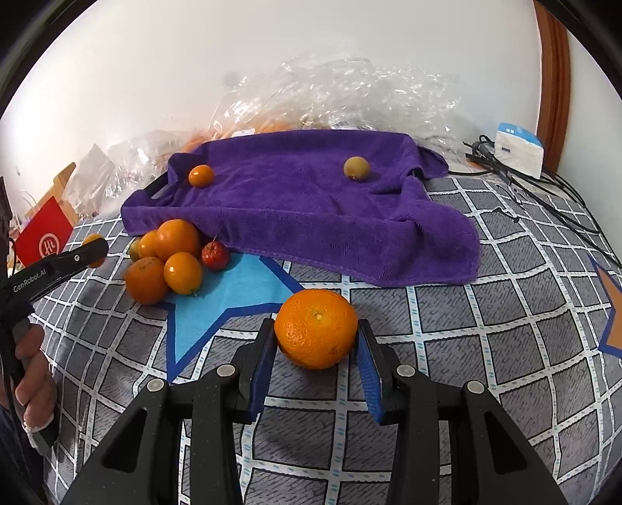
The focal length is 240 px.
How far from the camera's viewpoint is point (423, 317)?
13.0 cm

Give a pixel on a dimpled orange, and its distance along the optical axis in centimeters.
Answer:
(315,334), 9.9 centimeters

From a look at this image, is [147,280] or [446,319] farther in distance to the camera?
[147,280]

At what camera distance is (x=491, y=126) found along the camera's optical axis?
13.25 inches

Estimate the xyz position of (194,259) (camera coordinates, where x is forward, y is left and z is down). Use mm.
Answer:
(163, 90, -3)

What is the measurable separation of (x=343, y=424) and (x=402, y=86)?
16.66 inches

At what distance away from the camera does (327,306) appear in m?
0.106

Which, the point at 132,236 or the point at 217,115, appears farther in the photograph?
the point at 217,115

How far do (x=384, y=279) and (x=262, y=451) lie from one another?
0.121m

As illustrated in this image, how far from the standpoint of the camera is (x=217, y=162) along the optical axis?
336 mm

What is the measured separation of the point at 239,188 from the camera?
26.0cm

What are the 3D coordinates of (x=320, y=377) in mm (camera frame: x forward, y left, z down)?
(114, -2, 59)

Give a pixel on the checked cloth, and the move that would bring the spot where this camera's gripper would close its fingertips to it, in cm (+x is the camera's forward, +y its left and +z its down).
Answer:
(486, 330), offset (-1.6, -10.1, 0.4)

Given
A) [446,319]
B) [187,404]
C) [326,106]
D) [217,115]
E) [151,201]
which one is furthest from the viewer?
[217,115]

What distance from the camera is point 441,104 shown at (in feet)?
0.938

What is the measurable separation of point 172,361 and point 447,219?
0.199 meters

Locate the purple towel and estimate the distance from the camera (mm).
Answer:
[311, 206], 212 mm

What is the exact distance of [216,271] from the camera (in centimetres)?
17.9

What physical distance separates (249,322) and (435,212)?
0.449 ft

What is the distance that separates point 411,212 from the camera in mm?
137
